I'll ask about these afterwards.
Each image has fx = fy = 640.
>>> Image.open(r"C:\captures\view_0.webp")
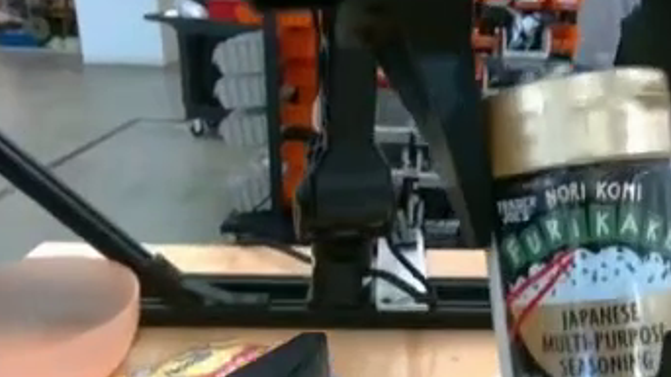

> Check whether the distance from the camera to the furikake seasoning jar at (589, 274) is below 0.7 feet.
Yes.
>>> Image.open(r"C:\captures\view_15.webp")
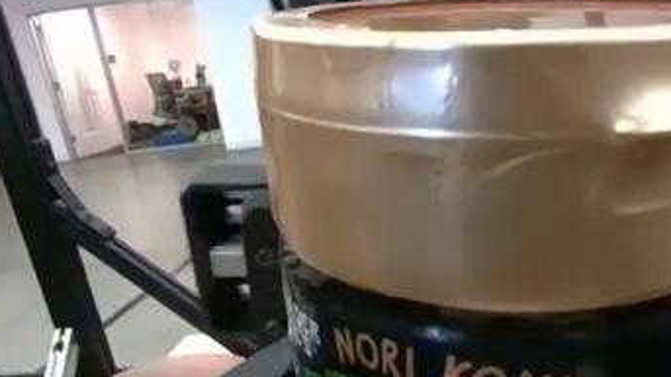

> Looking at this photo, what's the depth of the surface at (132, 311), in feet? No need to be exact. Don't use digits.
Eleven feet.
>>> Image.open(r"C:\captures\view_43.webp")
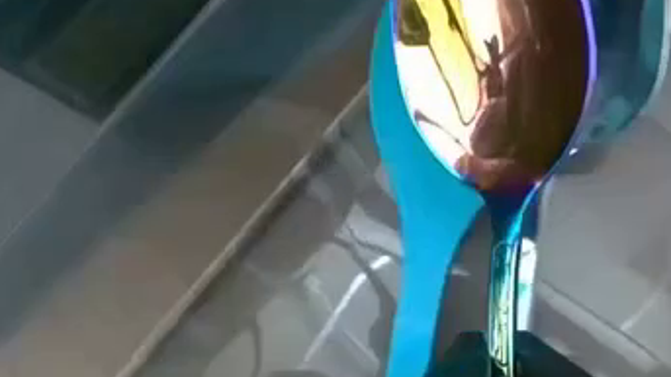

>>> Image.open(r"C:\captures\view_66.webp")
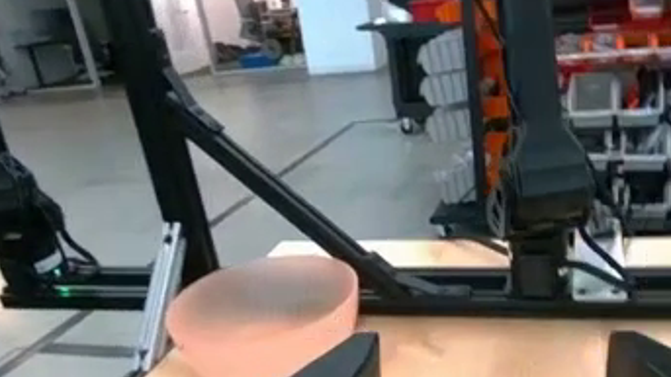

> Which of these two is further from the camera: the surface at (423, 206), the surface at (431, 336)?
The surface at (423, 206).
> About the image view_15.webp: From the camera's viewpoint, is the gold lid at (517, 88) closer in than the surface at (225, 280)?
Yes.
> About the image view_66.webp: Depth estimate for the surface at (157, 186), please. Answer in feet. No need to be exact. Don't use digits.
Two feet.
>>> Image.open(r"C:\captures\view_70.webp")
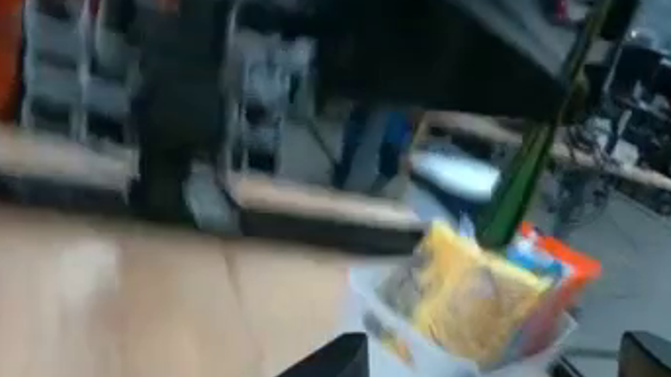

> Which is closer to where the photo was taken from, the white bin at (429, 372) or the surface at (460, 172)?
The white bin at (429, 372).
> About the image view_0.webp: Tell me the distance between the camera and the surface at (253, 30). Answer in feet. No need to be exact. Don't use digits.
Ten feet.
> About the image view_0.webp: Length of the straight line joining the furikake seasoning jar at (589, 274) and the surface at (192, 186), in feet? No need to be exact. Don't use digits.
Eleven feet.
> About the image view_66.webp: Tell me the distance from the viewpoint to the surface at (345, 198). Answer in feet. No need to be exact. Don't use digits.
Eleven feet.
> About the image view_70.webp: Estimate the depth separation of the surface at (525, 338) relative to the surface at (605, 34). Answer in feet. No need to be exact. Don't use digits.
One foot.
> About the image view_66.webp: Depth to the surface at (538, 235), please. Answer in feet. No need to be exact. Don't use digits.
Two feet.
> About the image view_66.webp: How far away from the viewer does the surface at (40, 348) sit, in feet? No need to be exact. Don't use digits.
Eight feet.
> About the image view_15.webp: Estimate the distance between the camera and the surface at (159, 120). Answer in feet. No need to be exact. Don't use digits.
Nineteen feet.
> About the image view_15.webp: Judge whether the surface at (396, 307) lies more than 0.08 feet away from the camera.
Yes.
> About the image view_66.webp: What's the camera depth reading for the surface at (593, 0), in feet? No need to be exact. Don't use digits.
Seven feet.
